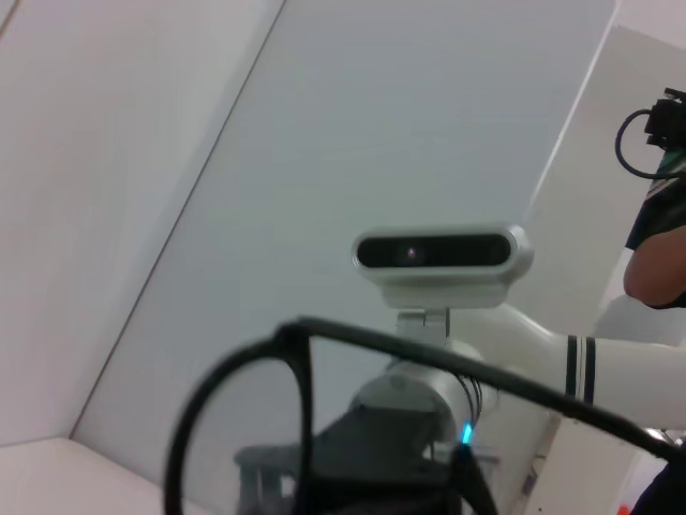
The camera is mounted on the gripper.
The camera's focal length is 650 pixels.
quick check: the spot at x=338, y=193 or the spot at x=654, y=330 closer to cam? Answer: The spot at x=338, y=193.
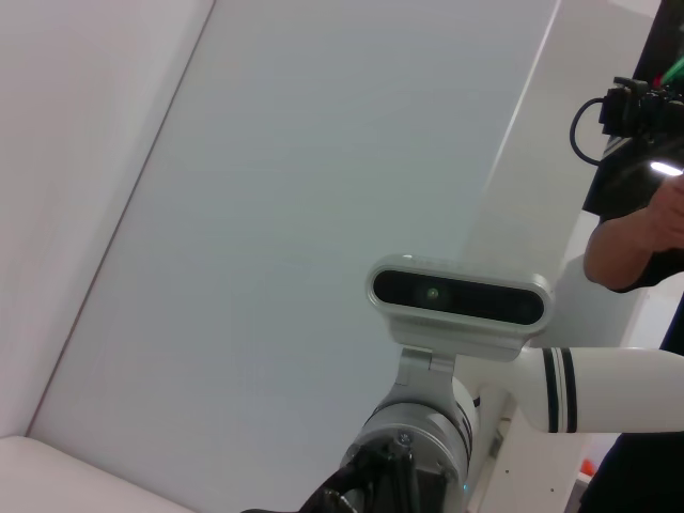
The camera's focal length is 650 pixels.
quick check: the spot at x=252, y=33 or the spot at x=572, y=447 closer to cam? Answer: The spot at x=252, y=33.
